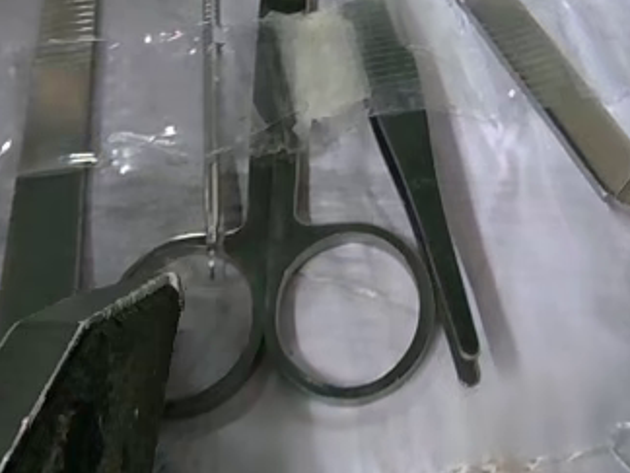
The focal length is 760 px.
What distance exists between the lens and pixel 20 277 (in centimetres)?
10.7

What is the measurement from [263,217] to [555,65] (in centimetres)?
5.2

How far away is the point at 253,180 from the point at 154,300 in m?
0.03

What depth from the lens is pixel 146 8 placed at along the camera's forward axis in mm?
135

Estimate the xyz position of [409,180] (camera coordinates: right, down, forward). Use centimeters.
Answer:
(1.4, -0.8, 10.9)

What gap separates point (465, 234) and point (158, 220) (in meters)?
0.04

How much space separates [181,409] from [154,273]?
1.9cm

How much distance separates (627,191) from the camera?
106 millimetres

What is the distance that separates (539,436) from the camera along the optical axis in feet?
0.30

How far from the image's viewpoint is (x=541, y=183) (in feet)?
0.35

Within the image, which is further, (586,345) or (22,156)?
(22,156)

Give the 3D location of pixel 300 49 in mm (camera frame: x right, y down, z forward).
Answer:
(-2, -30, 125)

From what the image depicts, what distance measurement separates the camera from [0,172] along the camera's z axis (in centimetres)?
11.9

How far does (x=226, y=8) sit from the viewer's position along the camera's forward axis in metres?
0.13

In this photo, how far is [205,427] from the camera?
0.10 meters

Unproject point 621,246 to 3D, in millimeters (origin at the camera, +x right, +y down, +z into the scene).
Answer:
(42, 1, 102)

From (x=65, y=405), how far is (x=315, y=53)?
0.07 m

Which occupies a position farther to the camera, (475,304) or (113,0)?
(113,0)

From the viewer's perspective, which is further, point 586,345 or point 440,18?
point 440,18

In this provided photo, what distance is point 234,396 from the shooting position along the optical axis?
97mm

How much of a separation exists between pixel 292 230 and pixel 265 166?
12mm
